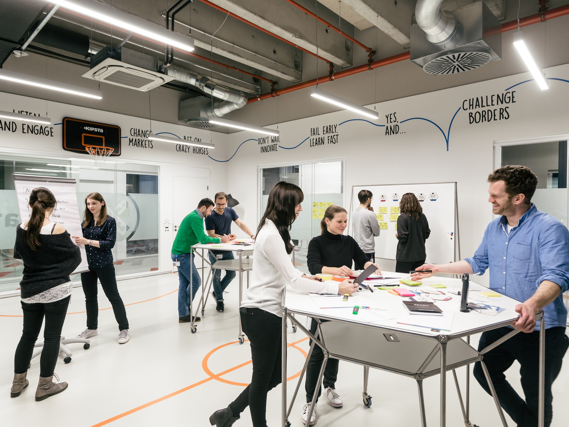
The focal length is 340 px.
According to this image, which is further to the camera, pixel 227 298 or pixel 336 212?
pixel 227 298

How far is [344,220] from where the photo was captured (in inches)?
91.6

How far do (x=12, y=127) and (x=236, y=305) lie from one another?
4.35m

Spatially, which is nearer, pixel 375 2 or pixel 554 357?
pixel 554 357

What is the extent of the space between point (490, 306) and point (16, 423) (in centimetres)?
289

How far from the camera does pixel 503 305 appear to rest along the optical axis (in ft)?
5.43

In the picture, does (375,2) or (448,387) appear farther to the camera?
(375,2)

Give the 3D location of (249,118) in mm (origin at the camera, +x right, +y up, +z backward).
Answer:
(-791, 2145, -7696)

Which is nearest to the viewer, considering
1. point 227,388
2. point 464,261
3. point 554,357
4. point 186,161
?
point 554,357

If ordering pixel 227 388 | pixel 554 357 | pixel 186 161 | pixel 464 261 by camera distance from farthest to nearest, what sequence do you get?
1. pixel 186 161
2. pixel 227 388
3. pixel 464 261
4. pixel 554 357

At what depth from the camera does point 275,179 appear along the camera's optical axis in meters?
7.30

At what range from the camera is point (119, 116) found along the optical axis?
248 inches

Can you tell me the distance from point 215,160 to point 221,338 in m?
5.12

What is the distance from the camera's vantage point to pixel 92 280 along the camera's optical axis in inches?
132

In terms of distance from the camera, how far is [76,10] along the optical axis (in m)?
2.27

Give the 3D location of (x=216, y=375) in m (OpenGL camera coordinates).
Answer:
(-0.56, -1.32, -2.77)

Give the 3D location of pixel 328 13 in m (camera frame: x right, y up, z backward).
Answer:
(0.65, 2.94, -5.04)

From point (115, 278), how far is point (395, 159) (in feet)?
14.0

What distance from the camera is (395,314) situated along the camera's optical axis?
5.10ft

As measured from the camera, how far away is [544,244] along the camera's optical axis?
5.24 feet

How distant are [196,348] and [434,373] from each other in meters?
2.42

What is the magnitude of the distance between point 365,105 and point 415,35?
6.17ft

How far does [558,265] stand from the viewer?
153cm
